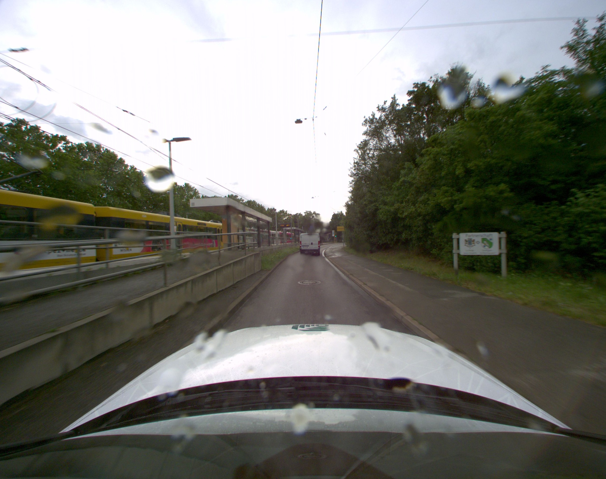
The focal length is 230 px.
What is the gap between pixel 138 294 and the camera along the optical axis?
11.8ft

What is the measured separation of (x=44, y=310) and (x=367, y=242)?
726 inches

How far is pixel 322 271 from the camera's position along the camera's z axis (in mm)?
11261

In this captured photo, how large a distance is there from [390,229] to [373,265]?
4.30 m

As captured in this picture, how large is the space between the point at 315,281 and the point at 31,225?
7016 mm

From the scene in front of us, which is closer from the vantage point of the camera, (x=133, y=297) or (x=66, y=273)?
(x=133, y=297)

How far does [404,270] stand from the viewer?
924 cm

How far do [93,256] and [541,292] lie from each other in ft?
51.8

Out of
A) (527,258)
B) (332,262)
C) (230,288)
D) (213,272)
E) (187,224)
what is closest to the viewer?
(213,272)

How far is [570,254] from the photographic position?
6.34m

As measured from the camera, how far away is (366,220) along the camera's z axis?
56.8 ft

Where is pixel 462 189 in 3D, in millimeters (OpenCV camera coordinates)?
(5475, -1695, 7978)

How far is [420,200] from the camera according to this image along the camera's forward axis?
31.7ft

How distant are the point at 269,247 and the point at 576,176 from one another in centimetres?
1839

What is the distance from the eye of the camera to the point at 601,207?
17.7 ft

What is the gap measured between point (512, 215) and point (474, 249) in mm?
1671

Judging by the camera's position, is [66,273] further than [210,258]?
No

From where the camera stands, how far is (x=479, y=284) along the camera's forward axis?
6.19 m

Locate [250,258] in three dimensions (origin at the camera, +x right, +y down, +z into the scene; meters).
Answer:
(-2.27, 0.79, 9.05)

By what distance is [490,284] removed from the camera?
5592mm

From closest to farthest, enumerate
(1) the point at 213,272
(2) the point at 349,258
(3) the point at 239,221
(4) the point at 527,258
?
(1) the point at 213,272 → (4) the point at 527,258 → (3) the point at 239,221 → (2) the point at 349,258

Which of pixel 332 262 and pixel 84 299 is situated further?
pixel 332 262

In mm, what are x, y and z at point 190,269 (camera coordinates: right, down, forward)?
(-3053, 810, 5923)
